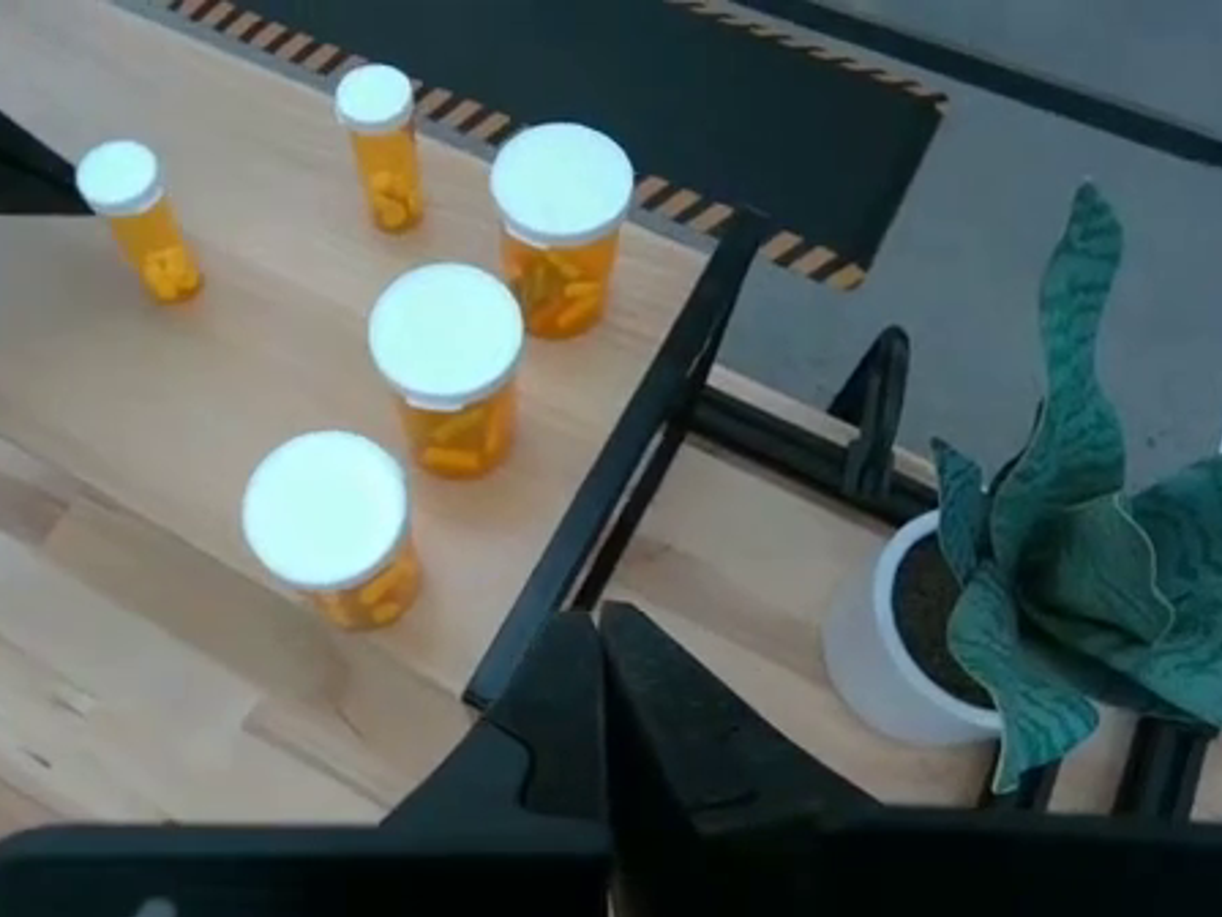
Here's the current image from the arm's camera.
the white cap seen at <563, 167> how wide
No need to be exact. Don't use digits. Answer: four centimetres
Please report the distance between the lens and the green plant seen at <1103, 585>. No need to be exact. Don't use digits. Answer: twenty-seven centimetres
